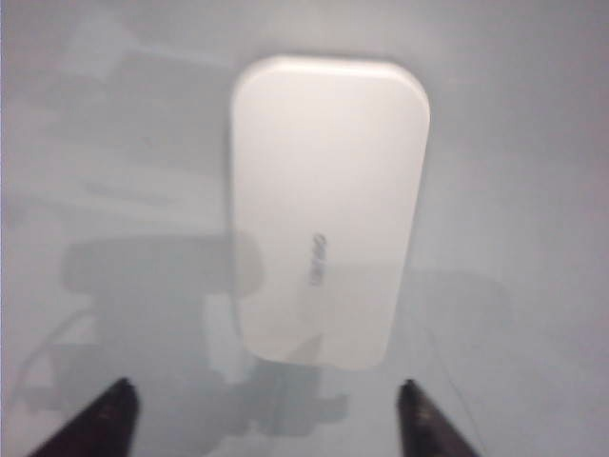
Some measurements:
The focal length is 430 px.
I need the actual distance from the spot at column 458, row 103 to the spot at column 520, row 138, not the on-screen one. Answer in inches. 1.1 in
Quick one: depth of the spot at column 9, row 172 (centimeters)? 16.3 cm
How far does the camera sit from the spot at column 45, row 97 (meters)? 0.150 m
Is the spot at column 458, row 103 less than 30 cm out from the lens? yes
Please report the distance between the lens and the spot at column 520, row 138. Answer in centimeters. 16.1 cm
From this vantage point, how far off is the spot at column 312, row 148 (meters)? 0.151 m
